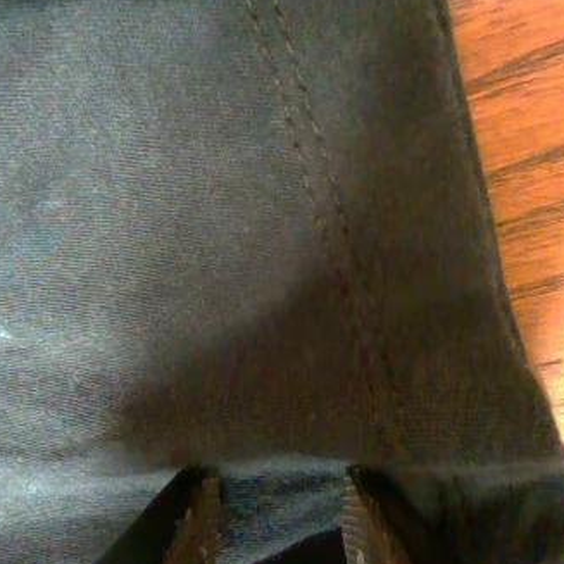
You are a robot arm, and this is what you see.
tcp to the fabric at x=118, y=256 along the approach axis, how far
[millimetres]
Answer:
9mm or so.
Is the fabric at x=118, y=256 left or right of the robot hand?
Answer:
Left for the fabric at x=118, y=256.
